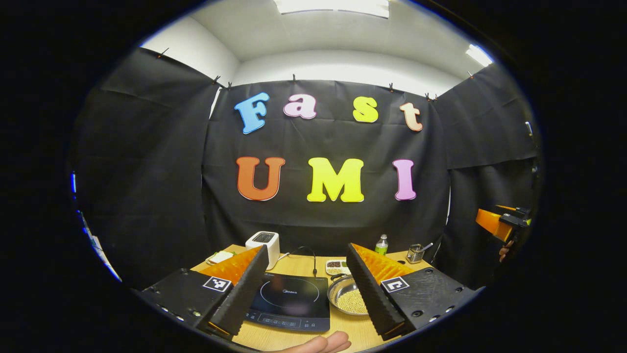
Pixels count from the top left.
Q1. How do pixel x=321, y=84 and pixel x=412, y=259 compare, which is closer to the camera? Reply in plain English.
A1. Measured from the camera, the closer of pixel x=321, y=84 and pixel x=412, y=259 is pixel x=412, y=259.

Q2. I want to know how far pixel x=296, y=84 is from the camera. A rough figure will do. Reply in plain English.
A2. Pixel x=296, y=84 sits 1003 millimeters from the camera.

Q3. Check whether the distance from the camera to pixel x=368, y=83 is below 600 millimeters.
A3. No

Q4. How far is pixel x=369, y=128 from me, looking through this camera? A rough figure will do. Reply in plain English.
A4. From the viewpoint of this photo, pixel x=369, y=128 is 980 millimeters away.

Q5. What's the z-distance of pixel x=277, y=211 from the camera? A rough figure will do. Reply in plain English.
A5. From where the picture was taken, pixel x=277, y=211 is about 909 millimeters away.

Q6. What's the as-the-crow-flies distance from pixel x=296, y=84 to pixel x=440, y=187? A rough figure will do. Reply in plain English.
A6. The distance from pixel x=296, y=84 to pixel x=440, y=187 is 1366 millimeters.

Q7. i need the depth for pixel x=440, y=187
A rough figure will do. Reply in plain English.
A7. The z-distance from the camera to pixel x=440, y=187 is 816 millimeters.

